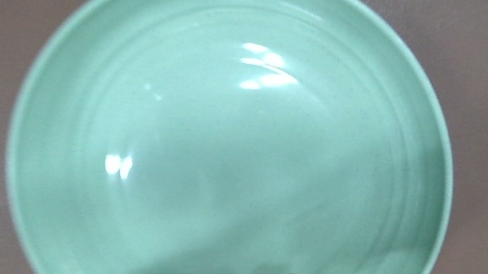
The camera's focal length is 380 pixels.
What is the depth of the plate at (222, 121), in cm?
16.7
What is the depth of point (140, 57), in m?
0.175
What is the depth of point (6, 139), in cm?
18.7
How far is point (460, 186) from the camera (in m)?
0.193
